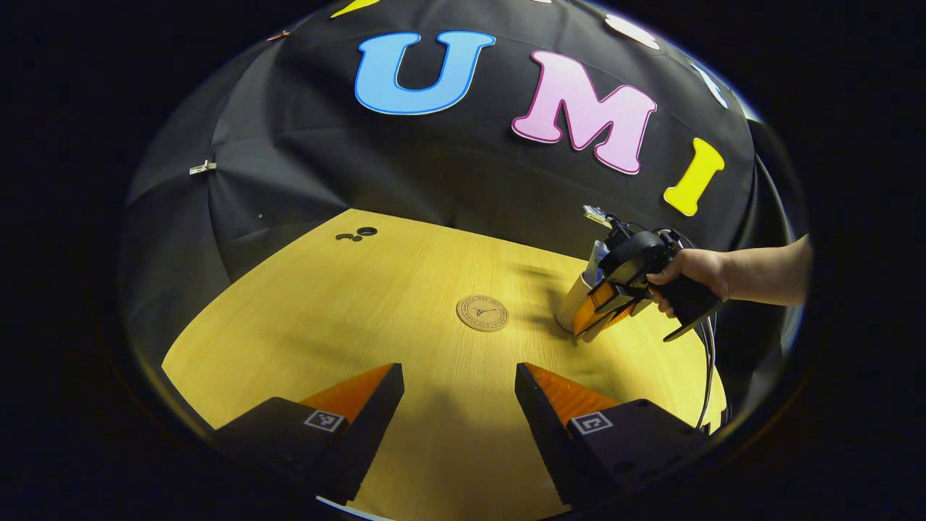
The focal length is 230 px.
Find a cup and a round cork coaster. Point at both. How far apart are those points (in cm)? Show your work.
Cup: pixel (571, 304), depth ≈ 36.0 cm
Round cork coaster: pixel (482, 313), depth ≈ 37.3 cm
Gap across the image ≈ 15.3 cm
Depth gap = 37.3 − 36.0 = 1.3 cm
Straight-line distance = √(gap across the image² + depth gap²) = √(15.3² + 1.3²) = 15.4 cm
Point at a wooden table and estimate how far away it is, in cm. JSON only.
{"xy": [325, 326], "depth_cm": 27.7}
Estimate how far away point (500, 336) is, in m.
0.334
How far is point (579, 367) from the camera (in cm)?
29.0
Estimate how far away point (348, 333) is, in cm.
28.1
